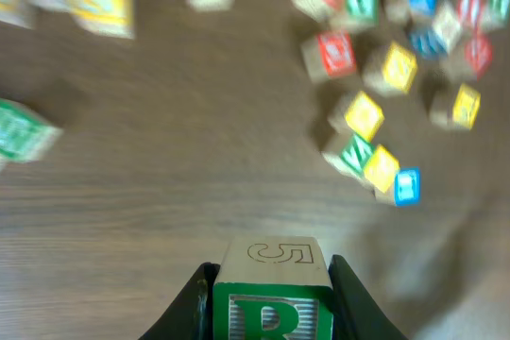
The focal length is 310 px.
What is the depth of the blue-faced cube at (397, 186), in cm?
31.0
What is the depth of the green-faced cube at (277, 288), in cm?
7.4
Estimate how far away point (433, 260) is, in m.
0.361
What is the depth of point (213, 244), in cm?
27.6
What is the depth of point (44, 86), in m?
0.223
